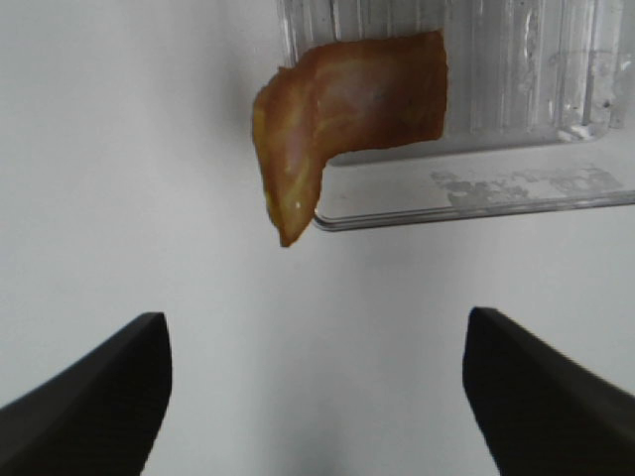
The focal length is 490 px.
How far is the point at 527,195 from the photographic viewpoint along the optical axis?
0.559ft

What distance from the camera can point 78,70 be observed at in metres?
0.20

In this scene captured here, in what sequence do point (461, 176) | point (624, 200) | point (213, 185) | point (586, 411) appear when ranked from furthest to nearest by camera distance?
point (213, 185)
point (461, 176)
point (624, 200)
point (586, 411)

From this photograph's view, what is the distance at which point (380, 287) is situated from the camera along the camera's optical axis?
23.3cm

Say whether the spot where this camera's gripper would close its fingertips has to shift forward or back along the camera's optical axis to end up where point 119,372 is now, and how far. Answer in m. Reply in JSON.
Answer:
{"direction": "back", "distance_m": 0.029}

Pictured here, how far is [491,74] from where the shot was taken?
0.20 meters

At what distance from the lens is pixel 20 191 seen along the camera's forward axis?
214 millimetres

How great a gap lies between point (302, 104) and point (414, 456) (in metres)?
0.22

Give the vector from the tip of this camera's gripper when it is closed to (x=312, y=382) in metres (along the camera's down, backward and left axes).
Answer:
(0.054, -0.132, 0.002)

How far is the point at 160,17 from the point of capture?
0.19 metres

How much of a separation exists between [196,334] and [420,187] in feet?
0.44

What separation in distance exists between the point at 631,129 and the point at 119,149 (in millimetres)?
214

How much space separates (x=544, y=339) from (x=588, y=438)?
0.19 m

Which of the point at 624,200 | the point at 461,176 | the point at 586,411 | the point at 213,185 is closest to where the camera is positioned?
the point at 586,411

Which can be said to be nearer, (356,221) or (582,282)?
(356,221)

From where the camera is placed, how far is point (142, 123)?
20.3 centimetres

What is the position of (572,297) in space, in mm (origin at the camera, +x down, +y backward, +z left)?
(38, -235, -122)

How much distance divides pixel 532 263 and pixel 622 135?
0.216 ft

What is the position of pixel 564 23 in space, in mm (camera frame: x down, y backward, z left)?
(-74, -189, -95)

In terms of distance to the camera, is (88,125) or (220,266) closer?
(88,125)

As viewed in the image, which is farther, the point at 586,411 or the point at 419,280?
the point at 419,280

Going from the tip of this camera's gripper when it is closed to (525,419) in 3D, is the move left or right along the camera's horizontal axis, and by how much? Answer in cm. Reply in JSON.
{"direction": "right", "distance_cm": 3.9}

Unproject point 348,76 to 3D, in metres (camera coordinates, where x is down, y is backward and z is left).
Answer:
(-0.054, -0.189, -0.013)

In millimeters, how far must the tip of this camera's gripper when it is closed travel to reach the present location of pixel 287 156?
50

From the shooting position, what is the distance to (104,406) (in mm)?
86

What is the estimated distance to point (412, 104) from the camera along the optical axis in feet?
0.64

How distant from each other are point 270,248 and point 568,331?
0.497 ft
